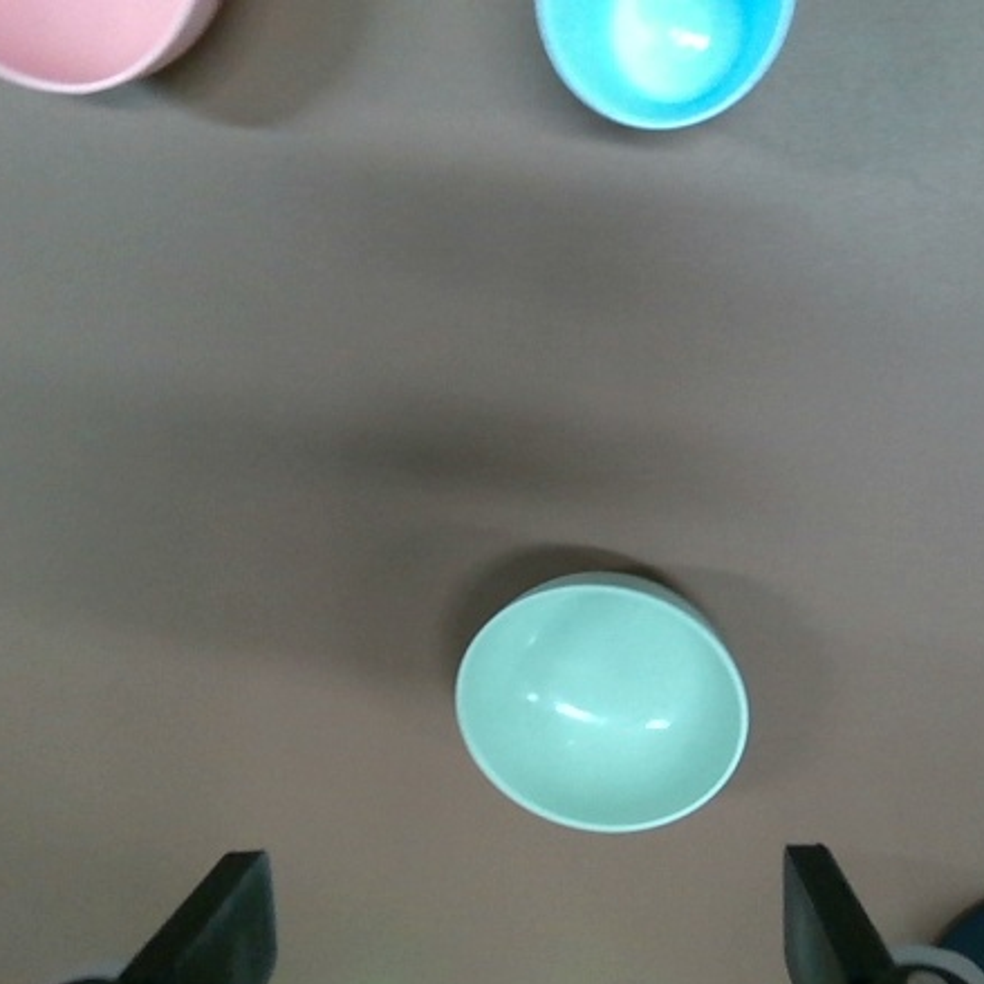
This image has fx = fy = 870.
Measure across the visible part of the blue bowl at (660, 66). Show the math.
Actual span ≈ 7.2 cm
Edge pixels: (554, 65), (769, 65)
Span in the image = 769 − 554 = 215 px
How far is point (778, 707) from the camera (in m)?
0.446
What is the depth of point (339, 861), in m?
0.536
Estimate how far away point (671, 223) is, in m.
0.362
